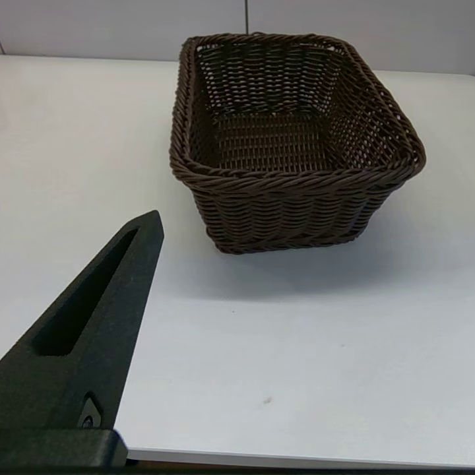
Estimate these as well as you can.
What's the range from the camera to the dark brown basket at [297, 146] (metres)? 0.505 metres
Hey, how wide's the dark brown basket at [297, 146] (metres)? 0.198 metres
